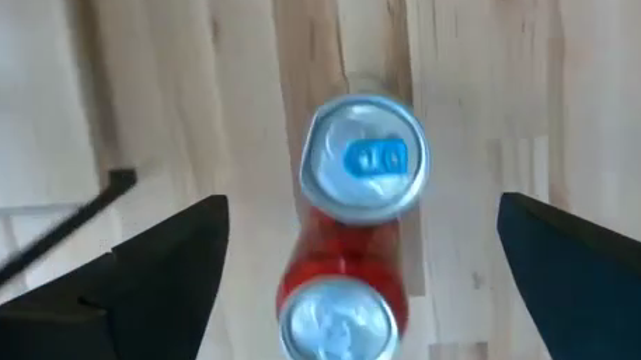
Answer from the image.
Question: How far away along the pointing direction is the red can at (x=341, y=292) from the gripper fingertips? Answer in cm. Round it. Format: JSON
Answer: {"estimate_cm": 7}

